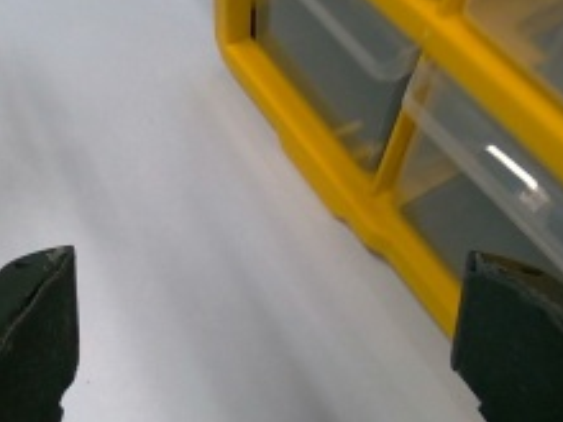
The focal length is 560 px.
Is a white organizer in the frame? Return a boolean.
false

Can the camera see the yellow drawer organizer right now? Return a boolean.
true

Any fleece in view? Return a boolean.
false

